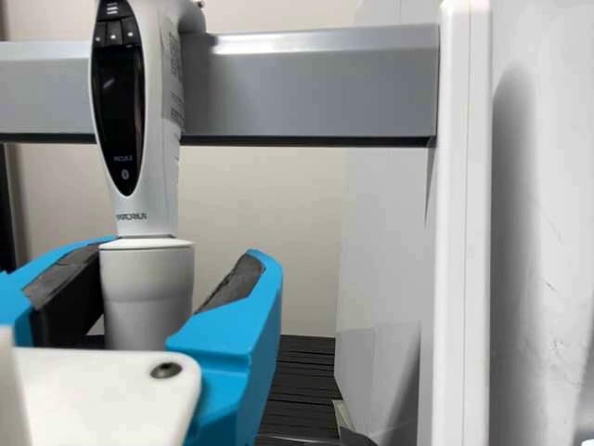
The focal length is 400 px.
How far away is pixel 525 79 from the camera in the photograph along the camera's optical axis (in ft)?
0.590

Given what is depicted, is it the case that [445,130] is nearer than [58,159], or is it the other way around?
[445,130]

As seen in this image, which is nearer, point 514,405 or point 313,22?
point 514,405

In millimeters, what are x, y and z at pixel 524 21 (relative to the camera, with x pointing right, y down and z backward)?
(101, -89, -181)

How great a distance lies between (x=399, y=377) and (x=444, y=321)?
0.530ft

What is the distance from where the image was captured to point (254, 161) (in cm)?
77.1

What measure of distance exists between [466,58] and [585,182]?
0.064 metres

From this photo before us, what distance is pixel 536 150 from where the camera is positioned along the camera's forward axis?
0.567ft

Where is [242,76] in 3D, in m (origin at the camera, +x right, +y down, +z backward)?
(-0.024, -0.066, -0.182)

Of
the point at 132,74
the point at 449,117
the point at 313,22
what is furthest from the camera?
the point at 313,22

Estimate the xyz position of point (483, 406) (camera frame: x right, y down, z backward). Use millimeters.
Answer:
(67, 66, -148)

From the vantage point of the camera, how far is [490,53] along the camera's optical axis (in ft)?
0.529

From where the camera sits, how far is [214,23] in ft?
2.451

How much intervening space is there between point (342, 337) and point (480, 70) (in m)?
0.378

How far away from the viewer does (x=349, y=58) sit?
17.5 centimetres

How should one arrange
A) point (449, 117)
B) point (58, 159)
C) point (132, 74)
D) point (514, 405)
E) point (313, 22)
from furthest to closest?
1. point (58, 159)
2. point (313, 22)
3. point (514, 405)
4. point (449, 117)
5. point (132, 74)

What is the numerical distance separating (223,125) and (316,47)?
53 mm

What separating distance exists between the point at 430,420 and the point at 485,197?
0.287ft

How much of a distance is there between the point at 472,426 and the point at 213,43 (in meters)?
0.188

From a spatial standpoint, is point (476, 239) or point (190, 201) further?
point (190, 201)

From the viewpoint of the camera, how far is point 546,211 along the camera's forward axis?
16.7 centimetres

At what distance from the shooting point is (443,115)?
16.3cm

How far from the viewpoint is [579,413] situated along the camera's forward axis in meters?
0.151
